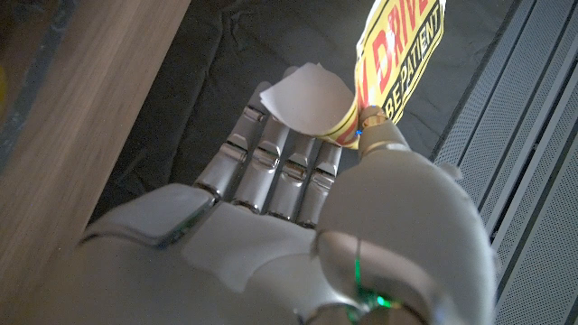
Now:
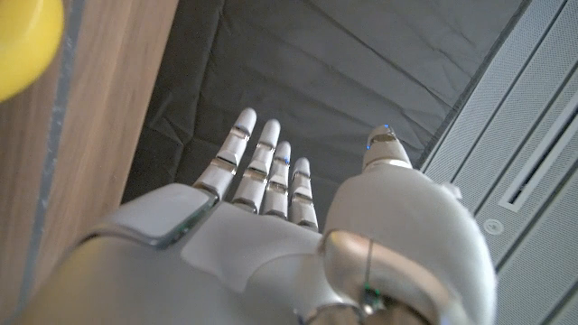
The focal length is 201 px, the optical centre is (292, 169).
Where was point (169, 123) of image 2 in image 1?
[138, 179]
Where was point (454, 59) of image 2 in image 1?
[423, 120]
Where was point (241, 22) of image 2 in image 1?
[226, 82]
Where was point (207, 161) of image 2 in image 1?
hidden
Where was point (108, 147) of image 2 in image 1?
[54, 217]
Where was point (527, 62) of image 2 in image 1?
[478, 121]
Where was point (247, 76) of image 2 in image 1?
[229, 132]
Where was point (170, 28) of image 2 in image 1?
[150, 85]
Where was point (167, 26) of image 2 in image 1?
[147, 84]
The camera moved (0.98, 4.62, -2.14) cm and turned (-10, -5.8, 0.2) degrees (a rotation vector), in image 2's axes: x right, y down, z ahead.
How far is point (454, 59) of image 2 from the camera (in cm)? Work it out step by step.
In image 1: (423, 120)
Lens distortion: small, but non-square pixels can throw off triangulation
Depth ≈ 61.1 cm
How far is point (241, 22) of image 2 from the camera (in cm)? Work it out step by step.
In image 1: (226, 82)
Lens distortion: small, but non-square pixels can throw off triangulation
Depth ≈ 45.2 cm
